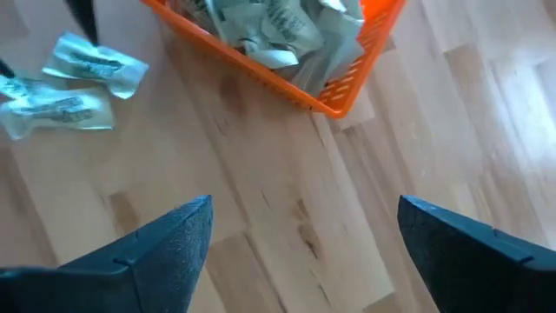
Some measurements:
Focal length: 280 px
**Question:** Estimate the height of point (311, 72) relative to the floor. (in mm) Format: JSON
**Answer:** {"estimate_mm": 44}

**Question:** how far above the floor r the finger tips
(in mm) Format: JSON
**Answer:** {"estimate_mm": 116}

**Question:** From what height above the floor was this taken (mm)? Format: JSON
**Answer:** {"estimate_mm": 222}

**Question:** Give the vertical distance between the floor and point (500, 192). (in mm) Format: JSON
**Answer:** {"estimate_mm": 0}

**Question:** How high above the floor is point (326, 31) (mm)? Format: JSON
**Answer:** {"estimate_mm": 55}

